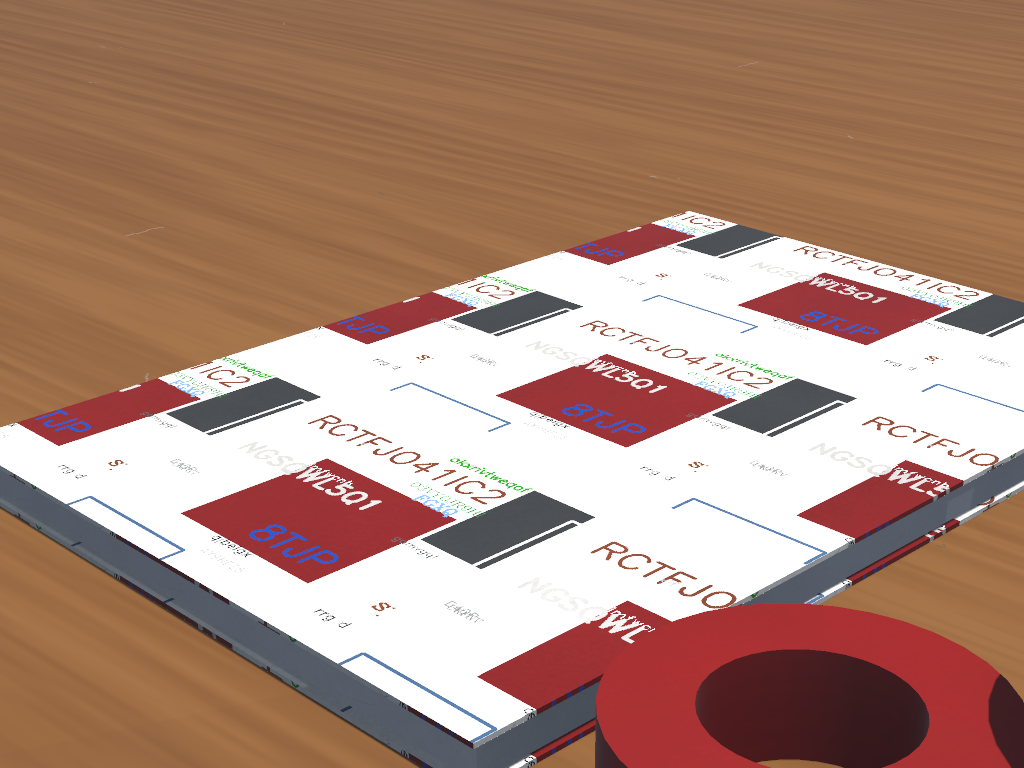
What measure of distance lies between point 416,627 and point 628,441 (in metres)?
0.082

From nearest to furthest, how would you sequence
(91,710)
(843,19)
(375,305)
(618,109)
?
(91,710) < (375,305) < (618,109) < (843,19)

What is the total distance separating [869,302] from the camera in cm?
43.5

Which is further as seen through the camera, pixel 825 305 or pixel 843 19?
pixel 843 19

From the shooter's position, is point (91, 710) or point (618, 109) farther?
point (618, 109)

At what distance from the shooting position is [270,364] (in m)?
0.400

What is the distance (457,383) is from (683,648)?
131 mm

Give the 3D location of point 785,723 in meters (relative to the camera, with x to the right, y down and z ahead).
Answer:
(0.041, 0.050, 0.273)

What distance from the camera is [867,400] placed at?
0.379 m

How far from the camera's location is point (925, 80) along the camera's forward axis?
2.258 ft

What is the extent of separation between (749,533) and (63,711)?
4.74 inches

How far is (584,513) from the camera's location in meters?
0.332

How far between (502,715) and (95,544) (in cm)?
10.2

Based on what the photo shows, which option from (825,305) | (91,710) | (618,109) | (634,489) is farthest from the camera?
(618,109)

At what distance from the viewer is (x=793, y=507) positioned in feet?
1.094

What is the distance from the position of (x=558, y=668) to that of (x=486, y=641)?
0.55 inches

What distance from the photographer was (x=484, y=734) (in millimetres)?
265

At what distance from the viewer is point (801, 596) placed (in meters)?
0.318

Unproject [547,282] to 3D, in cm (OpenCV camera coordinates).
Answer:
(0.9, -2.5, 44.9)

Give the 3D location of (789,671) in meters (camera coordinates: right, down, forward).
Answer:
(0.041, 0.042, 0.270)

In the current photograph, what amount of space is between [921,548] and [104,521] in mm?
149

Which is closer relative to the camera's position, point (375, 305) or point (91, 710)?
point (91, 710)

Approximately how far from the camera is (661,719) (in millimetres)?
251
